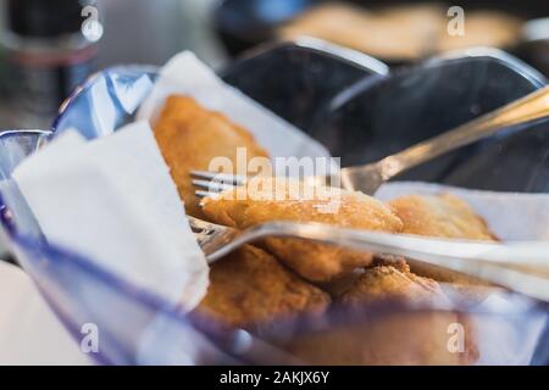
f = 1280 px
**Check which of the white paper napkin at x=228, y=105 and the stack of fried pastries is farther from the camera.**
the white paper napkin

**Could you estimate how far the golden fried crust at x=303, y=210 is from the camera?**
57 cm

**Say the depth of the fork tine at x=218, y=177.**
64 cm

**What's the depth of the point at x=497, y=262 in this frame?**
53 cm

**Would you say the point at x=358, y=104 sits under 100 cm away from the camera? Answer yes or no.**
yes

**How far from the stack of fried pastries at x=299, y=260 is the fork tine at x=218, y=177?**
11 cm

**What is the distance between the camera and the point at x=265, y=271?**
54 cm

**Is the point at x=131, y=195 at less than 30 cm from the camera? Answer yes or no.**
no

